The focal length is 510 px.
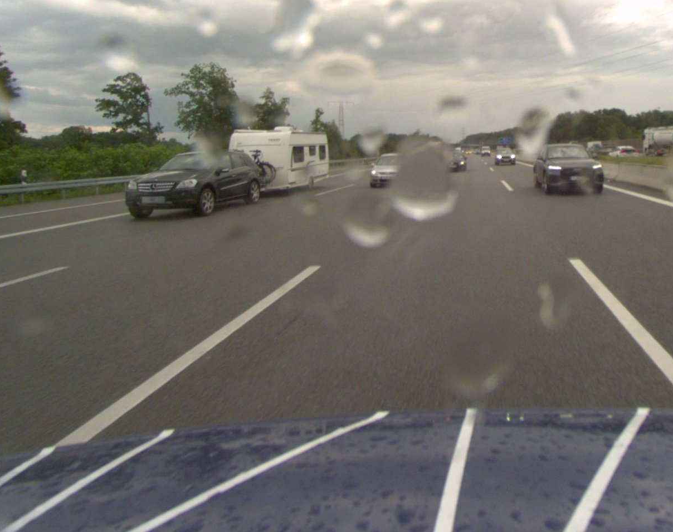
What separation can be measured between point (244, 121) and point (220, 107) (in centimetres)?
291

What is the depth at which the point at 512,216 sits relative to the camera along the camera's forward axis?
11546mm

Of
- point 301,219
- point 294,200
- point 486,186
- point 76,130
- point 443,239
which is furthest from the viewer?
point 76,130

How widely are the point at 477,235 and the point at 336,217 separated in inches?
194

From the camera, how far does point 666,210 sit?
1076 centimetres

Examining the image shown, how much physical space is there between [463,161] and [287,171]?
60.5 ft

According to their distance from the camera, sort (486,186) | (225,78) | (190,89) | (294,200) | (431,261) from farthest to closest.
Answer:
(190,89) > (225,78) > (486,186) > (294,200) > (431,261)

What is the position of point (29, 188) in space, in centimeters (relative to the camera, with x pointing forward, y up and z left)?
(2430, 347, 1181)

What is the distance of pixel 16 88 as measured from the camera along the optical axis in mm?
32916

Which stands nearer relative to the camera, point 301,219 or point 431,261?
point 431,261

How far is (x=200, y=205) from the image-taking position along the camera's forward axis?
47.2 feet

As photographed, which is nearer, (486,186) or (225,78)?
(486,186)

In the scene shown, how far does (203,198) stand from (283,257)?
20.7ft

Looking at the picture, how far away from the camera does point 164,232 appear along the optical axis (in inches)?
510

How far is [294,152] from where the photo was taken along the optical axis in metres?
20.0

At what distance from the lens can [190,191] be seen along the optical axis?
561 inches

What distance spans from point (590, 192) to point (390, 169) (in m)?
8.95

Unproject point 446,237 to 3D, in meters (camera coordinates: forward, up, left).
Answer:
(9.58, 0.50, -2.12)

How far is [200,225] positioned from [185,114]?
186 ft

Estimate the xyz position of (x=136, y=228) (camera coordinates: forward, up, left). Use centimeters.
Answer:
(1395, 104, 451)

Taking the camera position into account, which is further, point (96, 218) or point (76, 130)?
point (76, 130)

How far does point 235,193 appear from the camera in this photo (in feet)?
53.3

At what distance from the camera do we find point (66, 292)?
25.8 ft
